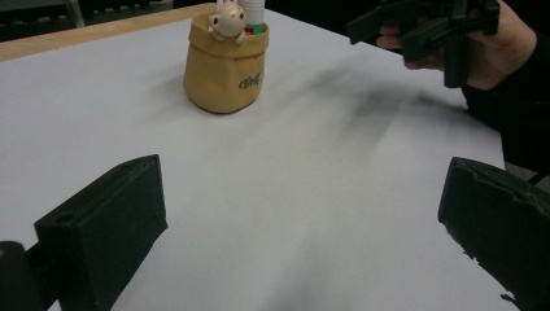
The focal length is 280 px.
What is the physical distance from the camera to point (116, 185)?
0.209 feet

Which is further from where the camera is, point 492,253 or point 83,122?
point 83,122

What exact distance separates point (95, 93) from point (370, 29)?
0.992 feet

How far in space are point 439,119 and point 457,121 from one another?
0.028 metres

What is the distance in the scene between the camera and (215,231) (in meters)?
0.186

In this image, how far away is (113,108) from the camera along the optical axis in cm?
26.5

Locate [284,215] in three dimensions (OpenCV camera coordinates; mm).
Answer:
(8, 44, 204)

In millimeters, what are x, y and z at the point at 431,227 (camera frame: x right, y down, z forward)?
(124, 57, 219)

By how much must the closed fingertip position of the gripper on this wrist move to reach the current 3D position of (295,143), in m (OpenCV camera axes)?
(0.010, -0.018, 0.158)

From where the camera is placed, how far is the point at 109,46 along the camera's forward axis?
360mm

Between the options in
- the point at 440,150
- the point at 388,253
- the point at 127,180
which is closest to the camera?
the point at 127,180

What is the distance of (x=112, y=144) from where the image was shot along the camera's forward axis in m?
0.229

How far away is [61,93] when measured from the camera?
26.9 cm

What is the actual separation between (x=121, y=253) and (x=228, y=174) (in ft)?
0.528

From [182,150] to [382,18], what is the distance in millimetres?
256

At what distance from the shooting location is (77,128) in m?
0.236

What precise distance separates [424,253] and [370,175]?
0.077 meters

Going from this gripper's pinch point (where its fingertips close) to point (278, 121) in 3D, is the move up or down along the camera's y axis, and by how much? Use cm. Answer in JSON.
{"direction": "up", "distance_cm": 4.2}

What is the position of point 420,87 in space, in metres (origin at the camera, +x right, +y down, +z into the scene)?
(0.220, -0.101, 0.417)

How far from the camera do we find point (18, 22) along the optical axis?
1.626 m

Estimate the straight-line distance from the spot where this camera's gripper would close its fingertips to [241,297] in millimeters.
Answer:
90

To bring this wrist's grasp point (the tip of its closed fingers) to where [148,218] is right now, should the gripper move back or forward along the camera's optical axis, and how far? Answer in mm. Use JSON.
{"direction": "back", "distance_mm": 37}

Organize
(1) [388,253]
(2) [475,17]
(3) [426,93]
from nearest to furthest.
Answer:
(1) [388,253], (2) [475,17], (3) [426,93]

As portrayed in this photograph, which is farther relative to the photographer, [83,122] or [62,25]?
[62,25]

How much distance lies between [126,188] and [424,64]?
34.3 centimetres

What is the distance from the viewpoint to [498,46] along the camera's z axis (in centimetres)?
27.0

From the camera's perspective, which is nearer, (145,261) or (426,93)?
(145,261)
